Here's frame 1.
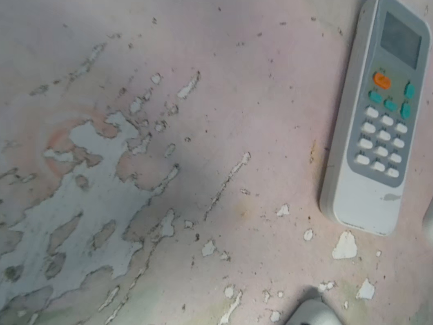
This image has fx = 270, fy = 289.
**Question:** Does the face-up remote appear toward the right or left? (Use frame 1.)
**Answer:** right

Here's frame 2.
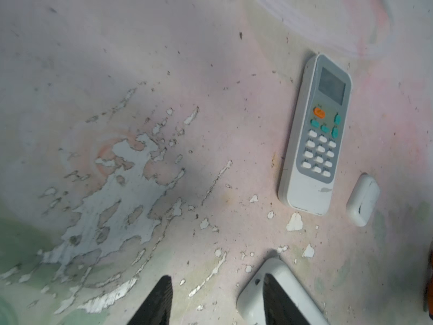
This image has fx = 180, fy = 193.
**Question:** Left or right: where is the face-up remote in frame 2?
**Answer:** right

